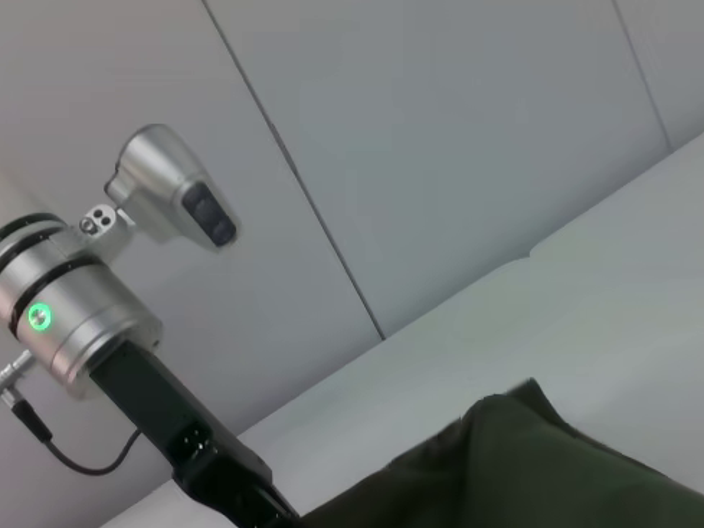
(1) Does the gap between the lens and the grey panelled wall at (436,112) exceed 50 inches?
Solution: no
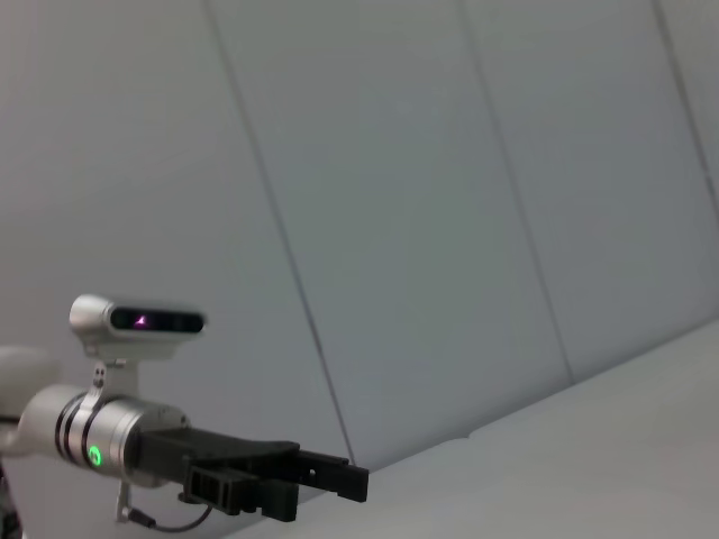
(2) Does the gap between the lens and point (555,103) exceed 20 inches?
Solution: yes
